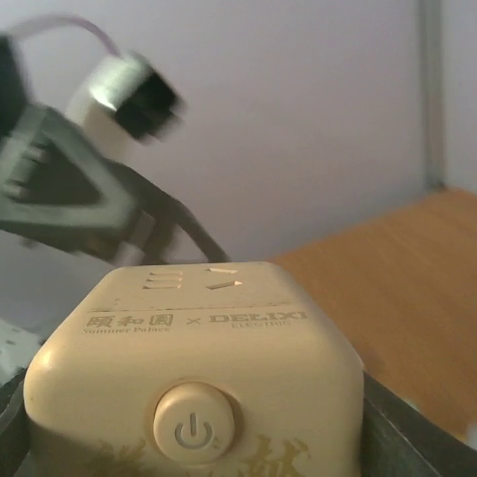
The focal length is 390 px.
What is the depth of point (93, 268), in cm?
79.7
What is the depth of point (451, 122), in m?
0.733
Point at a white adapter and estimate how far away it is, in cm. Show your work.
Position in the image: (206, 370)
Opposite edges: (29, 369), (362, 369)
Apparent span = 362 - 29 = 333 px
Actual span ≈ 5.2 cm
Distance = focal length × actual span / apparent span = 390 × 5.2 / 333 = 6.1 cm
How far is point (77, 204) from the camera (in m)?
0.192
